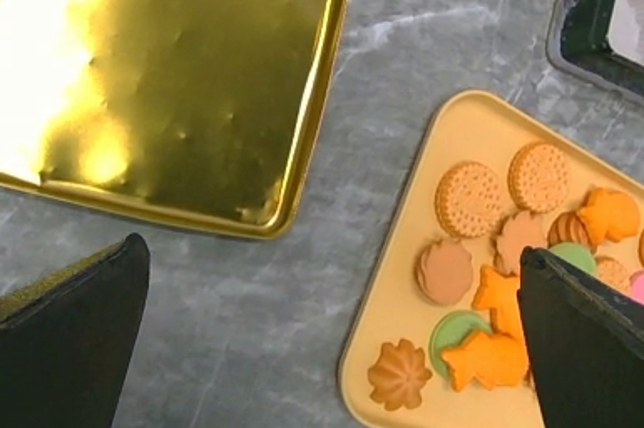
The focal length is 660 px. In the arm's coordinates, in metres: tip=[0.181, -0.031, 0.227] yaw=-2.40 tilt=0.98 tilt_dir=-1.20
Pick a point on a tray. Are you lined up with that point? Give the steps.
Tray: pixel (153, 37)
Where the gripper would land if lowered straight down: (157, 213)
Offset right in the picture ≈ -0.003 m
Offset up in the picture ≈ 0.090 m
Picture right, in the arm's axes = (cos(yaw), sin(yaw)) = (cos(-2.40), sin(-2.40)) = (-0.737, -0.675)
Picture up, in the arm's axes = (-sin(yaw), cos(yaw)) = (0.675, -0.737)
Move = offset right * picture right + offset up * picture up = -0.003 * (-0.737, -0.675) + 0.090 * (0.675, -0.737) = (0.063, -0.064) m
Target = tip + move = (0.181, -0.031) + (0.063, -0.064) = (0.244, -0.095) m
Distance to move = sqrt(0.063^2 + (-0.064)^2) = 0.090 m
Lined up (within 0.02 m)? 0.090 >= 0.02, so no
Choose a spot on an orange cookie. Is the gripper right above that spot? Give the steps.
Orange cookie: pixel (539, 166)
Where the gripper would land if lowered straight down: (157, 213)
Offset right in the picture ≈ 0.249 m
Offset up in the picture ≈ 0.029 m
Picture right, in the arm's axes = (cos(yaw), sin(yaw)) = (cos(-2.40), sin(-2.40)) = (-0.737, -0.675)
Picture up, in the arm's axes = (-sin(yaw), cos(yaw)) = (0.675, -0.737)
Move = offset right * picture right + offset up * picture up = 0.249 * (-0.737, -0.675) + 0.029 * (0.675, -0.737) = (-0.164, -0.189) m
Target = tip + move = (0.181, -0.031) + (-0.164, -0.189) = (0.017, -0.220) m
Distance to move = sqrt((-0.164)^2 + (-0.189)^2) = 0.250 m
Lined up (within 0.02 m)? 0.250 >= 0.02, so no
